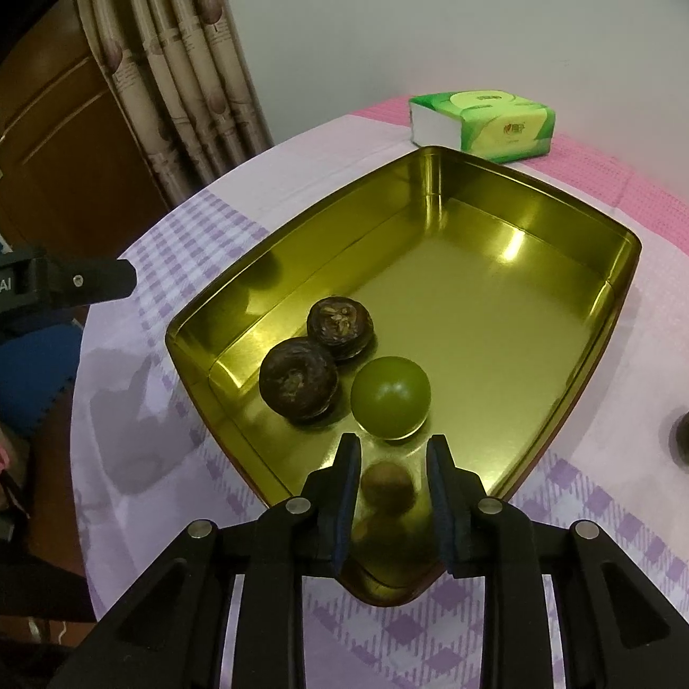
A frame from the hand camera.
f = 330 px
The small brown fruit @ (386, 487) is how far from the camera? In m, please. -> roughly 0.15 m
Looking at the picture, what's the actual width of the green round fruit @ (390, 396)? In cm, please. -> roughly 4 cm
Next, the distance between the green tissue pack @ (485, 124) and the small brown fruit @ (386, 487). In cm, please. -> roughly 31 cm
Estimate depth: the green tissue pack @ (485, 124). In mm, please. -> roughly 236 mm
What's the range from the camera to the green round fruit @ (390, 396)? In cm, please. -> roughly 13 cm
